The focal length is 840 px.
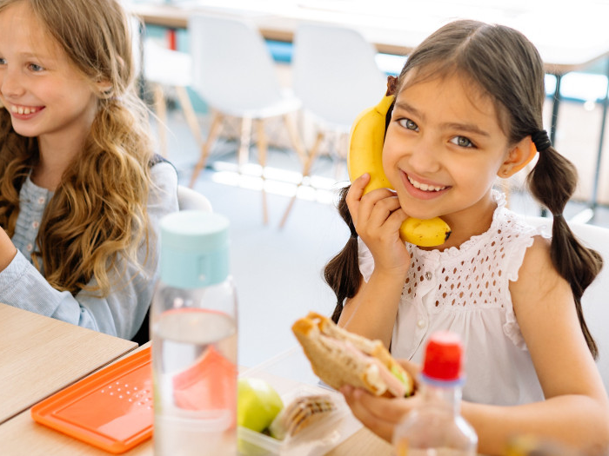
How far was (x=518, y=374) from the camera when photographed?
120 centimetres

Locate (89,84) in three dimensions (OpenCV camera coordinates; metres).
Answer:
(-0.37, -0.25, 1.49)

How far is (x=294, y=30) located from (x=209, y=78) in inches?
15.6

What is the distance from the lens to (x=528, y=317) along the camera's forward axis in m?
1.10

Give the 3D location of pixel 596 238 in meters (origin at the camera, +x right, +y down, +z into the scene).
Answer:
(0.44, 0.02, 1.24)

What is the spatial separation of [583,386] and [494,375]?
0.22 meters

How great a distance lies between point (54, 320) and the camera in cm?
113

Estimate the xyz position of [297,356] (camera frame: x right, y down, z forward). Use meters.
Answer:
(-0.01, 0.14, 0.89)

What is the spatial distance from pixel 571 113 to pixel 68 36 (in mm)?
2865

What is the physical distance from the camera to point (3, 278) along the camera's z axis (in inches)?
48.0

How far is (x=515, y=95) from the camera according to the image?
108 centimetres

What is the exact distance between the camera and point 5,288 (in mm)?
1218

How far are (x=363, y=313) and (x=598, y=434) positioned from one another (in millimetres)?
387

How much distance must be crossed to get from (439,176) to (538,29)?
277 cm

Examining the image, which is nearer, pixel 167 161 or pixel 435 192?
pixel 435 192

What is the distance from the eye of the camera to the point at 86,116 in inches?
60.8

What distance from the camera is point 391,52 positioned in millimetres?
3081

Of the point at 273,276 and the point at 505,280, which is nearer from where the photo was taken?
the point at 505,280

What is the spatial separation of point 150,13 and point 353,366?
10.4 ft

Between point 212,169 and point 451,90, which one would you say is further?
point 212,169

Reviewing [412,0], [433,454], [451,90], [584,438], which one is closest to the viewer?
[433,454]

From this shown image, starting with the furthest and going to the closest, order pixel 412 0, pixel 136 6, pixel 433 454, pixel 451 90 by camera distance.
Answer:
pixel 412 0
pixel 136 6
pixel 451 90
pixel 433 454

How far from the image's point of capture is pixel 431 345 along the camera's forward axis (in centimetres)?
58
